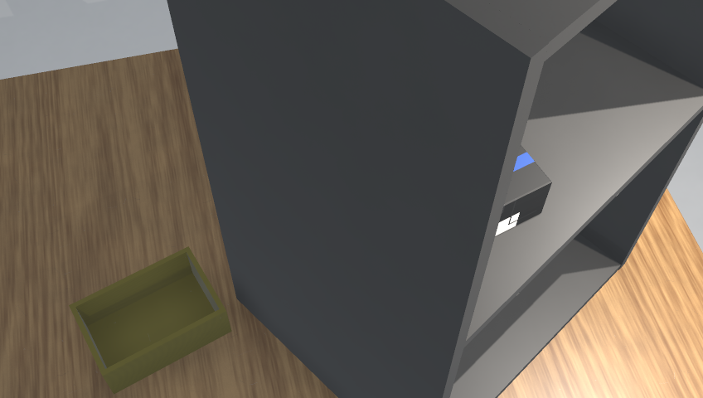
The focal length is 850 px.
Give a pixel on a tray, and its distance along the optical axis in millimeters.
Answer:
(151, 319), 790 millimeters

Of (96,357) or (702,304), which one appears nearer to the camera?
(96,357)

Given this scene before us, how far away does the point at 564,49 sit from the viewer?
2.078 feet

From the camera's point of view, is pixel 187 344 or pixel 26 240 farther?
pixel 26 240

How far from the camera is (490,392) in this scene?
29.35 inches

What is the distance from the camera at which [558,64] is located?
625 mm

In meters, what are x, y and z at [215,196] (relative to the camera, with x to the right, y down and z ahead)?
(-0.106, -0.002, 0.658)

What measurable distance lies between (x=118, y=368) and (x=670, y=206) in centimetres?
55.9

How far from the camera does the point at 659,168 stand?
698mm

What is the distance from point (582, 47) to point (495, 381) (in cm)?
30.1

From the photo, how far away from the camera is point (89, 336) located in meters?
0.74

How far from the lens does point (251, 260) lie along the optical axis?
0.69m

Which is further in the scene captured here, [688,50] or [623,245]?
[623,245]

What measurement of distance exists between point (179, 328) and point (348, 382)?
0.596 ft

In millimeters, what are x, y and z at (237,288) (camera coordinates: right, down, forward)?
(-105, 83, 782)

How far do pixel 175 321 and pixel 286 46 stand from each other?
1.434 feet

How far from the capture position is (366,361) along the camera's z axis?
2.065ft

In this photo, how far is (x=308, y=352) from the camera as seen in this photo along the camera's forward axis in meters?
0.73
